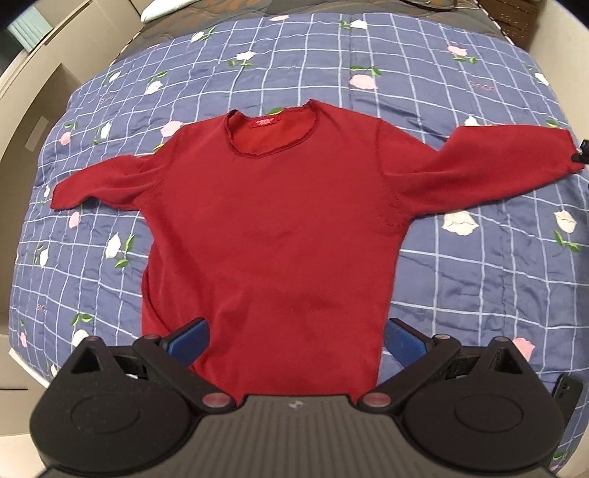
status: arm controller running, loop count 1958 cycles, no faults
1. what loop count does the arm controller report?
1958 cycles
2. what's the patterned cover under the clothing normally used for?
it's normally used to cover a bed and keep people warm.
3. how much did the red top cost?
i can't tell its price from the photo.
4. Give the depth of the spot at pixel [314, 328] relative to the camera.
32.2cm.
5. Of the spot at pixel [343, 160] and the blue checked bedspread located at [479, 294], which one is farther from the camera?
The spot at pixel [343, 160].
6. Would you say the red long-sleeved sweater located at [272, 228] sits under 55cm away from the camera? Return a boolean.
True
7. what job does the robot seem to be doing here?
it looks like a piece of clothing is laid out flat to be folded.
